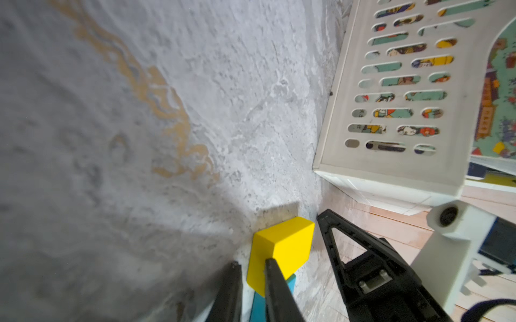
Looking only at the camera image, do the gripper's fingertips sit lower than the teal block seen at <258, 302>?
No.
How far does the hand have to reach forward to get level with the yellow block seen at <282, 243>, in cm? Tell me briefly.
Around 1.0cm forward.
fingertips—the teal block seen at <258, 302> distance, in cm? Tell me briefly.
I'd put it at 3.8cm.
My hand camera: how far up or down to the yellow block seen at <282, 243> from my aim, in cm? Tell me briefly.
Shift 0.5cm up to line up.
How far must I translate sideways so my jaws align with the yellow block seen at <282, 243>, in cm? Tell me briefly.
Should be 1.6cm to the right.
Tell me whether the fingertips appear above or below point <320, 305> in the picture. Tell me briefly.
In the picture, the fingertips are above point <320, 305>.
